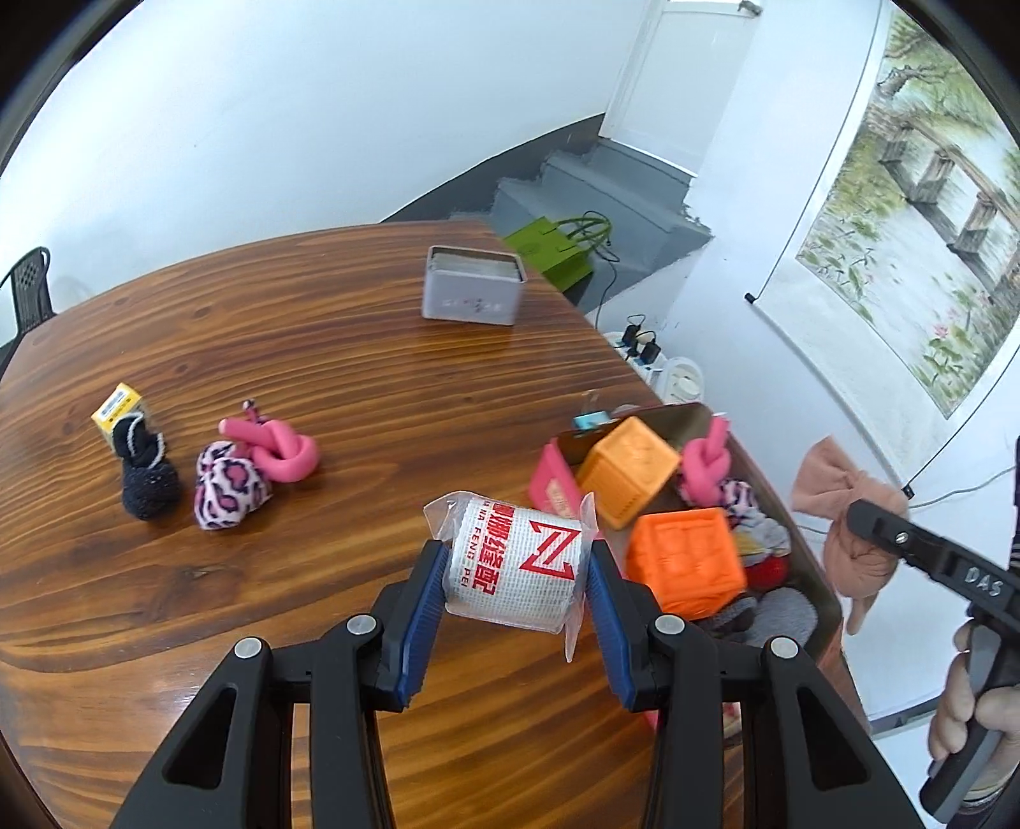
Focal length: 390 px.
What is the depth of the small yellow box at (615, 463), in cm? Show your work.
True size: about 5.4 cm
Opposite edges: (595, 445), (652, 497)
Size in pixels = sqrt((652 - 595)^2 + (497 - 445)^2) = 77 px
Distance = focal length * true size / size in pixels = 390 * 5.4 / 77 = 27.4 cm
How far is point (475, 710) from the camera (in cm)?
19.3
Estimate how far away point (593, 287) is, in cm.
117.0
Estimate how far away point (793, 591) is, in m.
0.23
